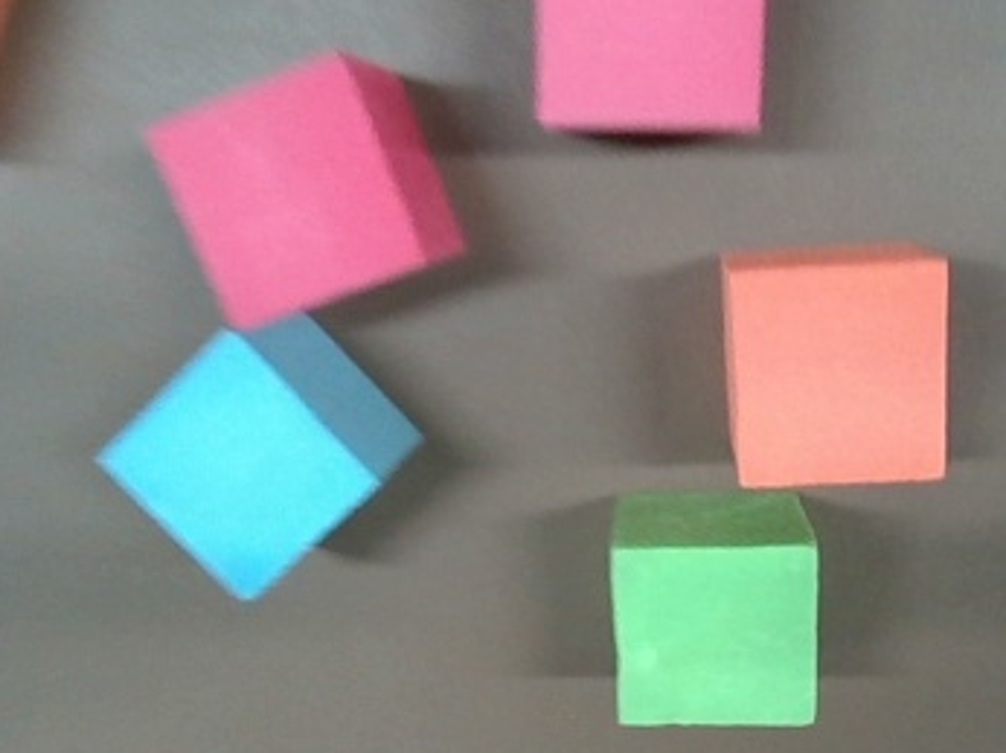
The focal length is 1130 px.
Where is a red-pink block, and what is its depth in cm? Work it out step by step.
Position in the image: (303, 181)
Edges: (189, 235), (423, 141)
Span in pixels = √((423 - 189)² + (235 - 141)²) = 252 px
Physical span ≈ 7.5 cm
Depth = focal length × physical span / span in pixels = 1130 × 7.5 / 252 = 33.6 cm
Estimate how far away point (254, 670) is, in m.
0.412
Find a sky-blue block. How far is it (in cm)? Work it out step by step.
Position in the image: (271, 437)
Edges: (171, 537), (350, 359)
Span in pixels = √((350 - 171)² + (537 - 359)²) = 252 px
Physical span ≈ 8.0 cm
Depth = focal length × physical span / span in pixels = 1130 × 8.0 / 252 = 35.9 cm
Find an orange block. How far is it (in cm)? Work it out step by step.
Position in the image: (833, 327)
Edges: (729, 369), (947, 360)
Span in pixels = √((947 - 729)² + (369 - 360)²) = 218 px
Physical span ≈ 6.1 cm
Depth = focal length × physical span / span in pixels = 1130 × 6.1 / 218 = 31.6 cm
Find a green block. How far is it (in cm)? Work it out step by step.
Position in the image: (710, 568)
Edges: (713, 495), (713, 722)
Span in pixels = 722 - 495 = 227 px
Physical span ≈ 7.4 cm
Depth = focal length × physical span / span in pixels = 1130 × 7.4 / 227 = 36.8 cm
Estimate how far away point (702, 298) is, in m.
0.372
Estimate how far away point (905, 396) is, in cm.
32.0
